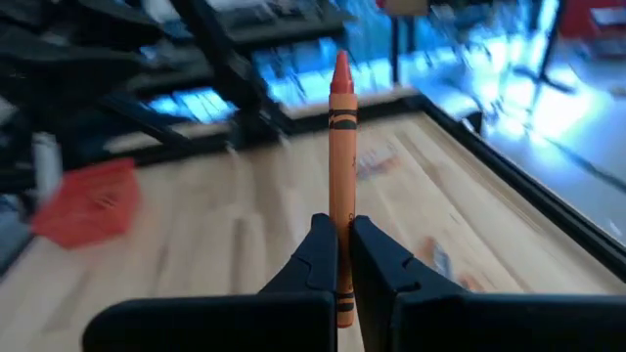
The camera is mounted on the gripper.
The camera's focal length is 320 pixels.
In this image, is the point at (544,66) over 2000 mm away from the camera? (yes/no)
Yes
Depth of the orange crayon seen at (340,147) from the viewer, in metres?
0.101 m
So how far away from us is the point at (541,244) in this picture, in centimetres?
36.6 cm
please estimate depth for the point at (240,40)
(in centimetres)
92.2 cm
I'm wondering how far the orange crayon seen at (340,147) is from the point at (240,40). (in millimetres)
937 mm
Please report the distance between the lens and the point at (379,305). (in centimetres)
6.8 cm
